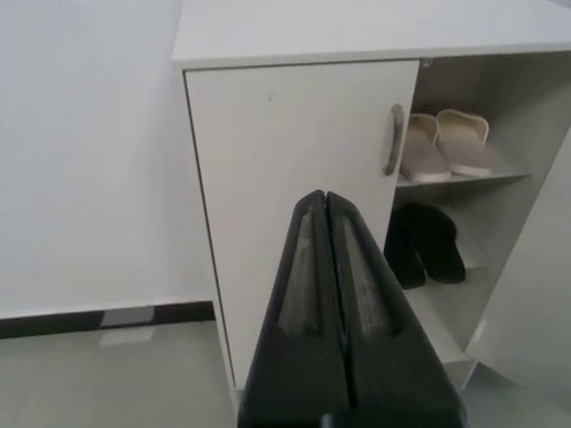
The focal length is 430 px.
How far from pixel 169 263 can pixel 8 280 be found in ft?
1.193

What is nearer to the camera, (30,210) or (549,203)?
(549,203)

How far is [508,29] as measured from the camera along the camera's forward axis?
0.545 metres

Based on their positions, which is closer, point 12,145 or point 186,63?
point 186,63

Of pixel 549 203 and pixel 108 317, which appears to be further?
pixel 108 317

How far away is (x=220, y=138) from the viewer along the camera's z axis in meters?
0.518

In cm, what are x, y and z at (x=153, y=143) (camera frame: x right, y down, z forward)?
(-25.0, -13.4, 81.4)

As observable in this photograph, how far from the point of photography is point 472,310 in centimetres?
86.1

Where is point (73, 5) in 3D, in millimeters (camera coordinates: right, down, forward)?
(-325, -320, 659)

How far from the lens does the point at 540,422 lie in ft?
3.060

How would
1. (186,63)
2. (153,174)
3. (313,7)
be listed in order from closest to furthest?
(186,63), (313,7), (153,174)

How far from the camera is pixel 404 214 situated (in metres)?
0.871

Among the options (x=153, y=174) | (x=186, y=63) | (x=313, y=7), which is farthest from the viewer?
(x=153, y=174)

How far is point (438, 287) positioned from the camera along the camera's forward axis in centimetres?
101.5

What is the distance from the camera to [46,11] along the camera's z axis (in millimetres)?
658

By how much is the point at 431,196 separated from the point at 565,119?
0.361 m

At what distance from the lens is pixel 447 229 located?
831 mm

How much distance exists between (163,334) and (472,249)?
76.9cm

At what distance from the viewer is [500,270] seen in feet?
2.524

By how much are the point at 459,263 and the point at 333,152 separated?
38.6 cm

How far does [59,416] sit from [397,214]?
86.1 centimetres

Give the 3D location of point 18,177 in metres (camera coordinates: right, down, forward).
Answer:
(-0.511, -0.070, 0.818)

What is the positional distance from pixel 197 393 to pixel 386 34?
2.783 ft
